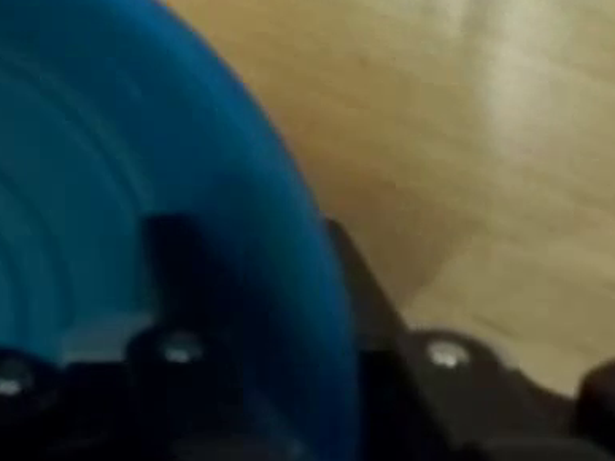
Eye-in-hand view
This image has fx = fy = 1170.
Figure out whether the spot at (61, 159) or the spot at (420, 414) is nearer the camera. the spot at (420, 414)
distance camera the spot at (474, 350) 13.3 centimeters
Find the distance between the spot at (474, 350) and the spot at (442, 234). 5.1 centimeters
